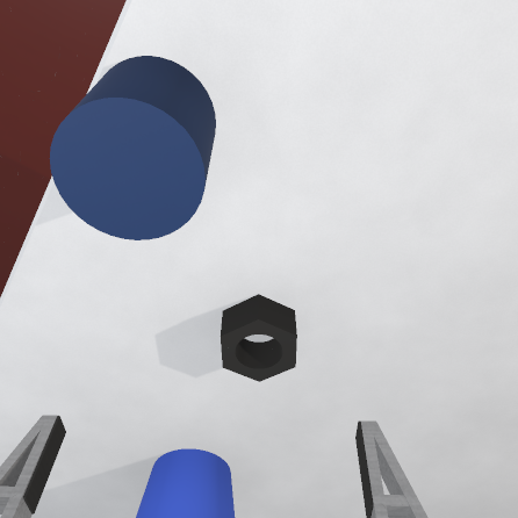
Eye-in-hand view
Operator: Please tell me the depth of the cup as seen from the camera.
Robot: 30.4 centimetres
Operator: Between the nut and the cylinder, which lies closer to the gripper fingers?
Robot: the cylinder
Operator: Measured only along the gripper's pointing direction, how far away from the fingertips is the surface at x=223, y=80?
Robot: 11.9 centimetres
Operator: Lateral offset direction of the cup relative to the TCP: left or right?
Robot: left
